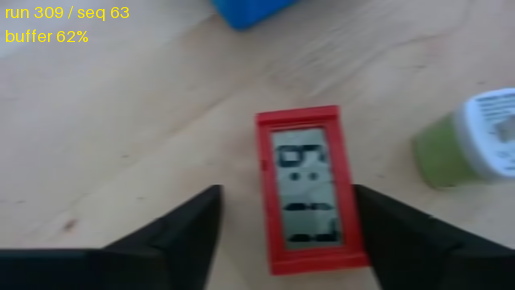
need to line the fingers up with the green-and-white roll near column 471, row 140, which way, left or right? right
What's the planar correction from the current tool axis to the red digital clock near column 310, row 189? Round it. right by 1 cm / up by 1 cm
